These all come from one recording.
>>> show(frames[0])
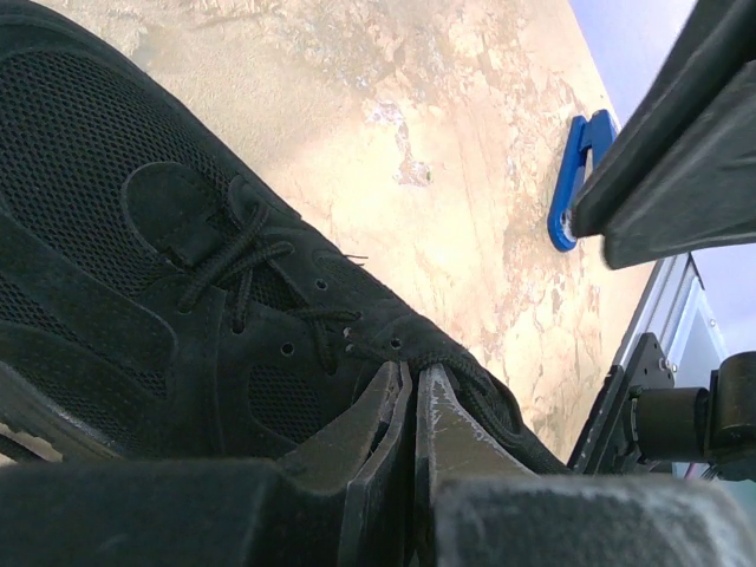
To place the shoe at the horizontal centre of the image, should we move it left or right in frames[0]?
Right

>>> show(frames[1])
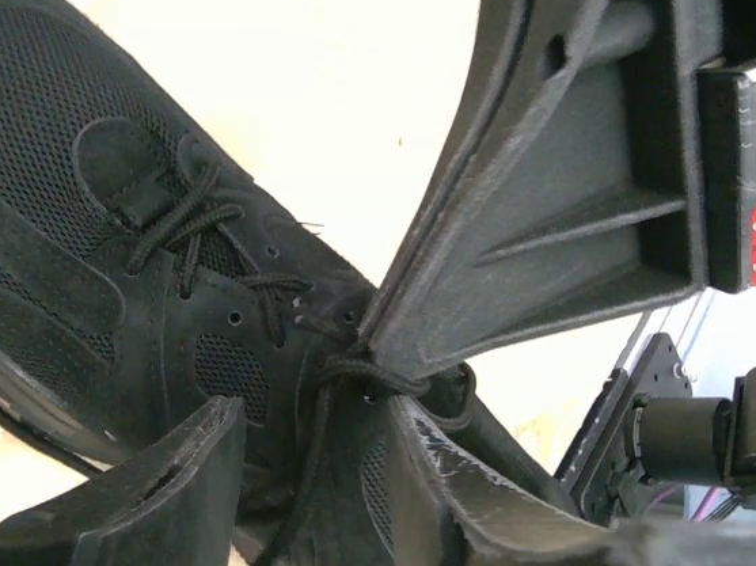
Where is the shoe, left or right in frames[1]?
Left

